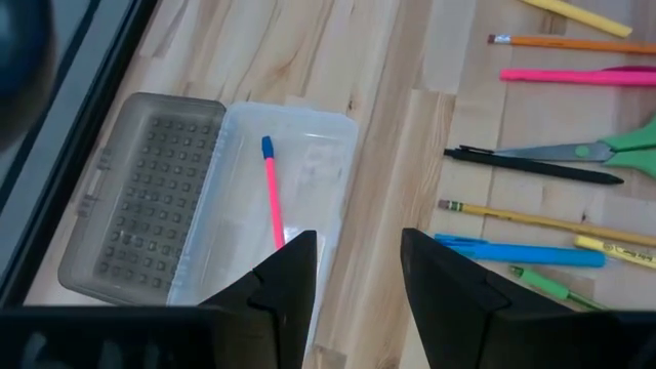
Which is the more distant of the point at column 432, row 283 and the point at column 600, row 83? Reply in plain English. -> Depth comparison of the point at column 432, row 283 and the point at column 600, row 83: the farther is the point at column 600, row 83.
which is nearer, the point at column 487, row 33 or the point at column 183, row 17
Reply in plain English. -> When the point at column 487, row 33 and the point at column 183, row 17 are compared by distance to the camera, the closer is the point at column 487, row 33.
Need depth of the point at column 582, row 241 from the camera. Use inches. Reply in plain English. -> In camera coordinates, the point at column 582, row 241 has a depth of 10.5 inches.
Is the point at column 57, row 151 in excess of 30 inches from the lens? Yes or no? -> No
Estimate the camera's range to the point at column 494, row 196. Use inches. Reply in plain English. -> The scene depth at the point at column 494, row 196 is 11.7 inches.
Estimate the real-world distance between the point at column 582, row 241 and the point at column 57, row 151. Use inches. Reply in plain English. -> The real-world distance between the point at column 582, row 241 and the point at column 57, row 151 is approximately 21.7 inches.
